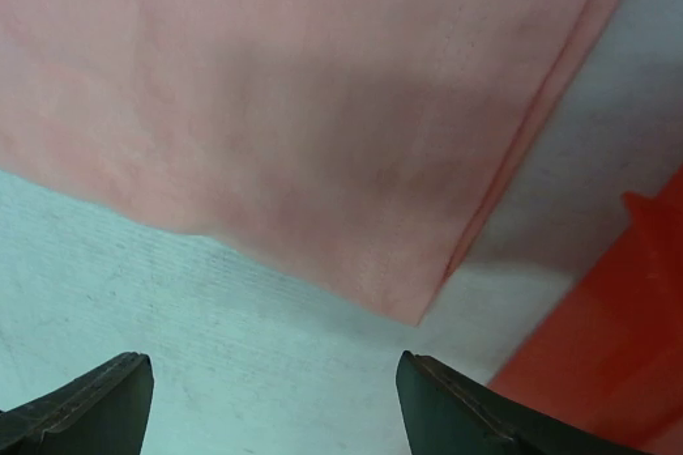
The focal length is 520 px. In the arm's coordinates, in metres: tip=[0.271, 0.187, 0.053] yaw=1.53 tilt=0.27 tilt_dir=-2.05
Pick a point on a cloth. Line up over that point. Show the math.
Cloth: pixel (337, 128)
Spot straight below the gripper: (299, 257)
Error right in the image ≈ 0.009 m
Error up in the image ≈ 0.049 m
Image right, in the arm's axes = (cos(yaw), sin(yaw)) = (cos(1.53), sin(1.53)) = (0.041, 0.999)
Image up, in the arm's axes = (-sin(yaw), cos(yaw)) = (-0.999, 0.041)
Move = error right · image right + error up · image up = 0.009 · (0.041, 0.999) + 0.049 · (-0.999, 0.041) = (-0.049, 0.011) m
New position = tip + move = (0.271, 0.187) + (-0.049, 0.011) = (0.222, 0.198) m
Distance to move = √((-0.049)² + 0.011²) = 0.050 m
Lined up before the move (within 0.02 m)? 0.050 ≥ 0.02, so no
